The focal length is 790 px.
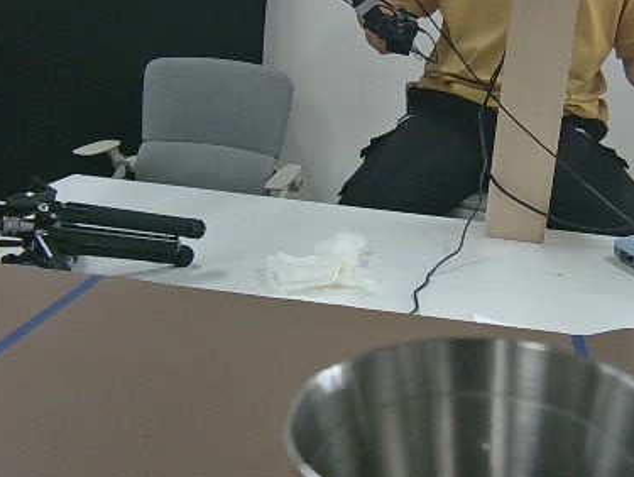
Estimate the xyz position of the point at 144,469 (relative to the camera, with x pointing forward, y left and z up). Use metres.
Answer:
(0.429, 0.091, -0.122)

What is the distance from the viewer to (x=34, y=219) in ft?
2.928

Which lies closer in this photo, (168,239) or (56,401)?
(56,401)

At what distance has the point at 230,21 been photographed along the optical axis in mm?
2342

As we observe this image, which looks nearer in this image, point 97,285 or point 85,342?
point 85,342

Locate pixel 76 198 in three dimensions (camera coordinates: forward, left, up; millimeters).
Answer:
(1275, 373, 62)

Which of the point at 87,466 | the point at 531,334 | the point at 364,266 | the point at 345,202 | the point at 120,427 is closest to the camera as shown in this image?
the point at 87,466

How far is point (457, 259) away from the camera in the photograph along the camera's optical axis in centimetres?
110.6

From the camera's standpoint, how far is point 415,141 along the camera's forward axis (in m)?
1.483

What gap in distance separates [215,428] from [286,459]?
0.052 meters

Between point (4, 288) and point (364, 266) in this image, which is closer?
point (4, 288)

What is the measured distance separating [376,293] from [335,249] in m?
0.120

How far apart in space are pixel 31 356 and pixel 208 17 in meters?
1.944

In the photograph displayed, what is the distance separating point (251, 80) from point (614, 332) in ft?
5.788

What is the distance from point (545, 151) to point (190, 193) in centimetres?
59.2

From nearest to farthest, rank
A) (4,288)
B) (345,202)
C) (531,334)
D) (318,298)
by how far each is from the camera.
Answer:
(531,334) < (4,288) < (318,298) < (345,202)

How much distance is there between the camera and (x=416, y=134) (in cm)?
149.6

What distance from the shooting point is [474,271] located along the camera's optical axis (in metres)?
1.063

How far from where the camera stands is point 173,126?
2316mm

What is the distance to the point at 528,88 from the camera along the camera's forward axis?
1.148 meters

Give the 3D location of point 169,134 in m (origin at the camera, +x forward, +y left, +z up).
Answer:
(2.325, 0.422, 0.301)

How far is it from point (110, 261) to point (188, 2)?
4.972 ft

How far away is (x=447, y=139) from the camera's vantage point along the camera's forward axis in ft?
4.838
